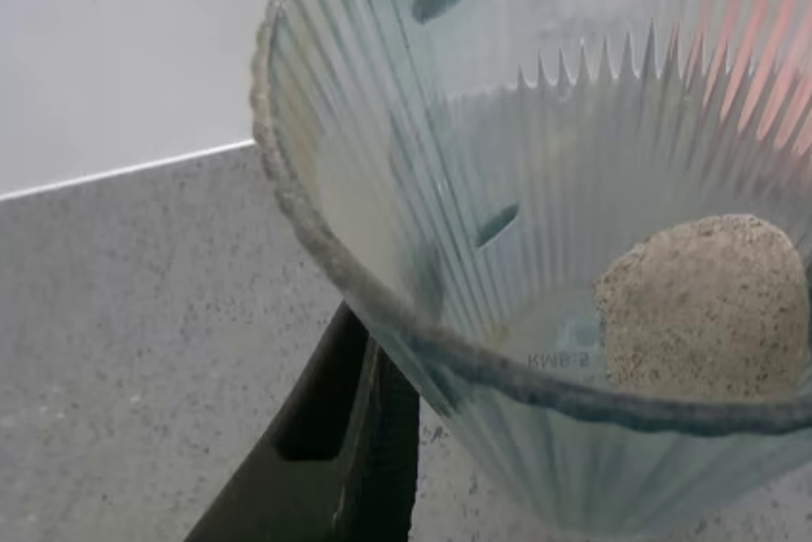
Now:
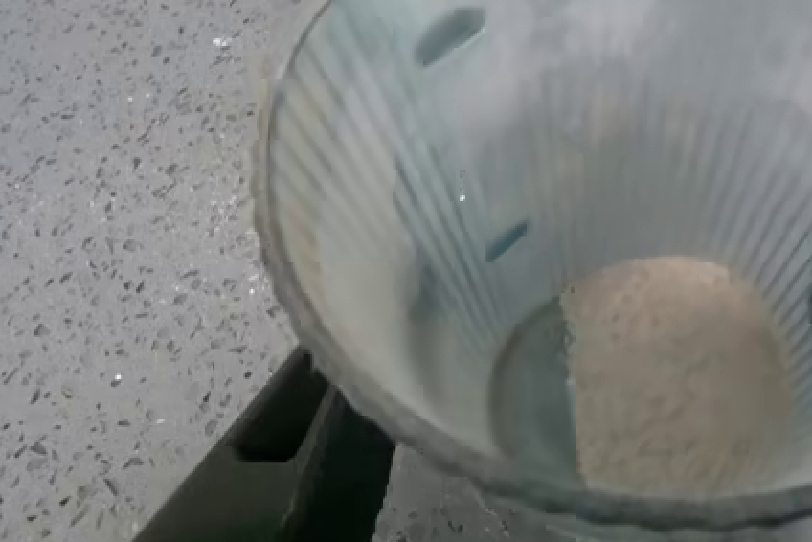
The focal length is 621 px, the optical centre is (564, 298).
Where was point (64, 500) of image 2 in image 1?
hidden
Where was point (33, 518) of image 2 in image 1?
hidden
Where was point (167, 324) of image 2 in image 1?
hidden
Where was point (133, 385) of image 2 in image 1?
hidden
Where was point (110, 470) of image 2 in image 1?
hidden
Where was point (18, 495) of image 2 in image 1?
hidden
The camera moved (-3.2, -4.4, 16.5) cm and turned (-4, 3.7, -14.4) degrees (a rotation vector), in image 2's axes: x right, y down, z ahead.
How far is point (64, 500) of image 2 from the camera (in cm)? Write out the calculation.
In image 1: hidden, so can't triangulate
Estimated depth: about 15.3 cm
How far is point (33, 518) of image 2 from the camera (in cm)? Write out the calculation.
In image 1: hidden, so can't triangulate
Estimated depth: about 15.1 cm
